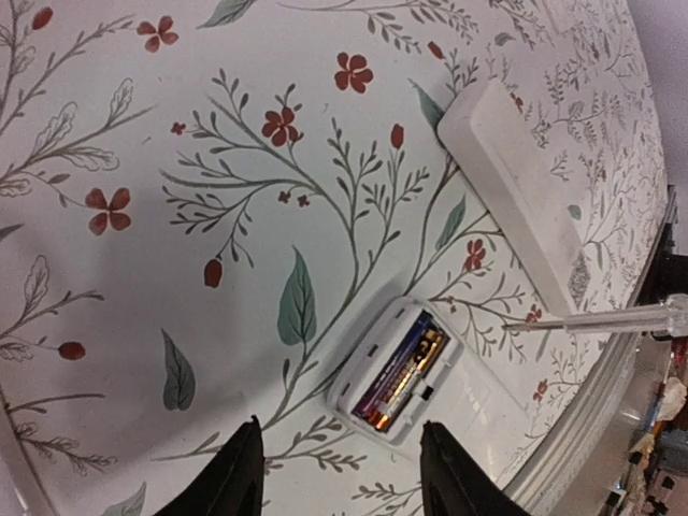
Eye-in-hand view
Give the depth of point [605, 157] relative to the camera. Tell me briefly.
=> 24.7 cm from the camera.
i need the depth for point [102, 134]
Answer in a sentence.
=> Point [102, 134] sits about 8.3 cm away.
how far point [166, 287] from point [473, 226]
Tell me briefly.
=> 12.8 cm or so.
